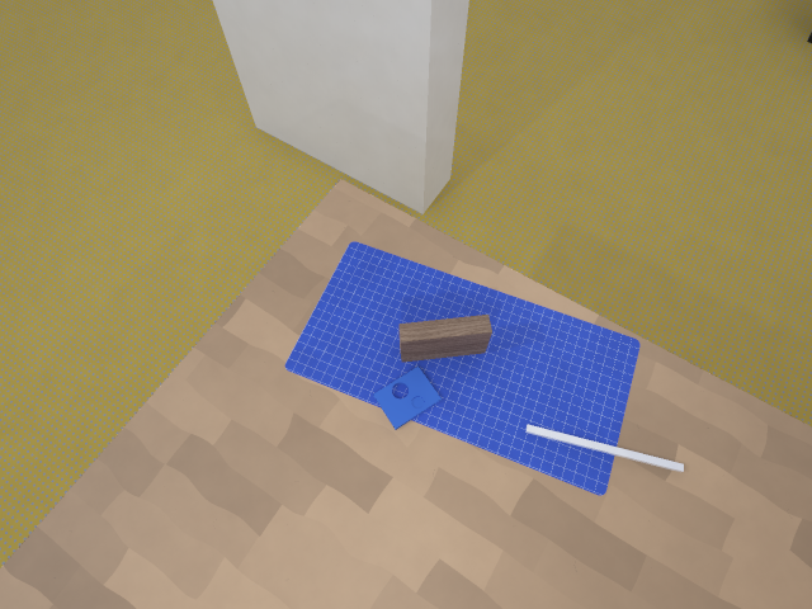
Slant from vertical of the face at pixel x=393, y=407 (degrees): 89
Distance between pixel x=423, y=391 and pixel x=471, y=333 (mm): 130
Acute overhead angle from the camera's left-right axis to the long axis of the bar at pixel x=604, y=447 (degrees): 15
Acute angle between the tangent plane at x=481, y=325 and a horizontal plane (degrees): 1
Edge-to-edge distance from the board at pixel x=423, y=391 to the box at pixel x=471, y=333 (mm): 12
